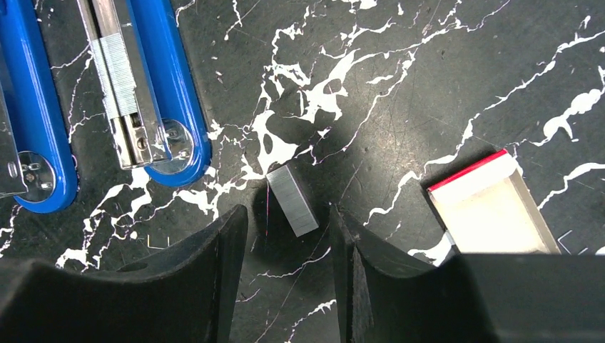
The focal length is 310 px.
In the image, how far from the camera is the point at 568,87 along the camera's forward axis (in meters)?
0.140

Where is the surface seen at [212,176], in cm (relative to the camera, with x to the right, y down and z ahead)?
(-4.8, 0.1, 16.5)

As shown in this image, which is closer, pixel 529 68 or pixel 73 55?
pixel 529 68

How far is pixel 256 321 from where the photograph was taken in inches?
6.93

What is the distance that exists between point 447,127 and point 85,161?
194mm

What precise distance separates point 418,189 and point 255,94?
0.310ft

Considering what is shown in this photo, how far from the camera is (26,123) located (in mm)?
159

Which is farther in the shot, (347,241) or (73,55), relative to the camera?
(73,55)

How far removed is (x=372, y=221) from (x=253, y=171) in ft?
0.220

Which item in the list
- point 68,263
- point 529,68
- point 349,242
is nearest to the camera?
point 349,242

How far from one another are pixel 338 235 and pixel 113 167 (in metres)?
0.135

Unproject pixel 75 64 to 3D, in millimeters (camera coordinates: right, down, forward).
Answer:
(-121, -58, 163)

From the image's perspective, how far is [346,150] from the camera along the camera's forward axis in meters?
0.155

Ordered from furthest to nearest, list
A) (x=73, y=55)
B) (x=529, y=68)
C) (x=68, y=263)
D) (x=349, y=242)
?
1. (x=68, y=263)
2. (x=73, y=55)
3. (x=529, y=68)
4. (x=349, y=242)

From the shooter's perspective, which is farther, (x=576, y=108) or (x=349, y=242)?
(x=576, y=108)

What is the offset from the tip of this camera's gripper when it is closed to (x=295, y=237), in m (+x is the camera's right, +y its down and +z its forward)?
(0.004, 0.016, 0.017)

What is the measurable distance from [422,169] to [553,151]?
0.202 feet

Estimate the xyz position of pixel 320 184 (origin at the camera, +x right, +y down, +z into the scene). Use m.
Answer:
(0.009, 0.005, 0.159)

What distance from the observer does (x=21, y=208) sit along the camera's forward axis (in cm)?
18.0

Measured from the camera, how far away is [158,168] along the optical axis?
158mm

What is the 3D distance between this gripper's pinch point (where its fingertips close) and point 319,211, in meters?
0.021

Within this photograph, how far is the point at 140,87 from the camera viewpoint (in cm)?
13.1

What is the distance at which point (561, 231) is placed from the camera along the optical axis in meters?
0.151

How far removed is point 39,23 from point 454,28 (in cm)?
21.0

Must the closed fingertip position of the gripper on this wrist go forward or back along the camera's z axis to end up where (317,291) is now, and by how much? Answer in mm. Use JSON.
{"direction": "forward", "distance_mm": 20}

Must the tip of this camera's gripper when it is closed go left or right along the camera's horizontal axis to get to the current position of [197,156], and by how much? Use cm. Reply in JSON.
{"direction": "left", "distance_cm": 4.6}

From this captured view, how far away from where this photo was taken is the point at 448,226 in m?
0.150
